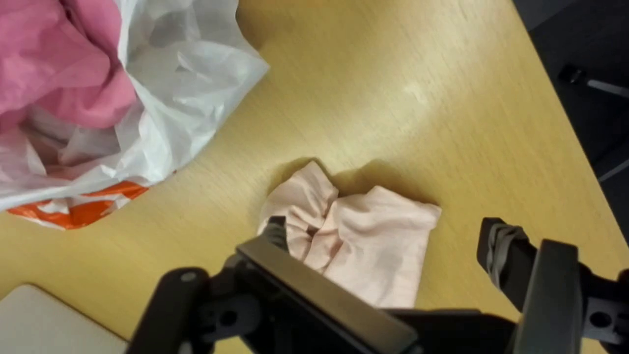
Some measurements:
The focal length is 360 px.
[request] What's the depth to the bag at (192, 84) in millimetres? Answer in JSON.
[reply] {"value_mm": 251}
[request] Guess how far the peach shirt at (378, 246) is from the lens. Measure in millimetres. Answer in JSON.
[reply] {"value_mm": 337}
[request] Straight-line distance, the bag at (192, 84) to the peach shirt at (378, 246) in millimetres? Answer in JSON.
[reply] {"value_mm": 211}
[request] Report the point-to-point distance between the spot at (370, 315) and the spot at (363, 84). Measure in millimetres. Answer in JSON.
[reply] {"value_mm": 260}
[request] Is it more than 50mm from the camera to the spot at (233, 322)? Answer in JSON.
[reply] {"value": true}
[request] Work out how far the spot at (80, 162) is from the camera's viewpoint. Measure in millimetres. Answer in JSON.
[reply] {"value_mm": 340}
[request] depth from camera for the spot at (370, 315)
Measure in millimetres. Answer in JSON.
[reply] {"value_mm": 82}
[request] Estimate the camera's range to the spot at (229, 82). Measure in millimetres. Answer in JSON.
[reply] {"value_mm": 259}
